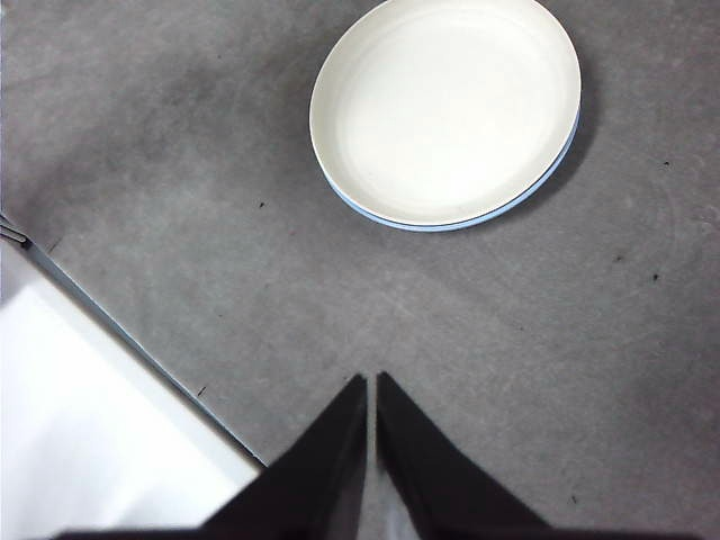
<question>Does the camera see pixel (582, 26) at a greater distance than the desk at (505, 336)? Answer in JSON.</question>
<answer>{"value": true}</answer>
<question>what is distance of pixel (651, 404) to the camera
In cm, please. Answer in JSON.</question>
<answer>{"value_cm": 30.5}</answer>
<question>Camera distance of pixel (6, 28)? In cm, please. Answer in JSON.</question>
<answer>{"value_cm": 62.0}</answer>
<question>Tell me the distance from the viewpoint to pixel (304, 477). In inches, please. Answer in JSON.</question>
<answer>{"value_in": 3.1}</answer>
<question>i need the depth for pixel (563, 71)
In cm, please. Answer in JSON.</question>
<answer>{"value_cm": 36.3}</answer>
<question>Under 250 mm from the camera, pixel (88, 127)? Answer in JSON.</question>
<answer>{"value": false}</answer>
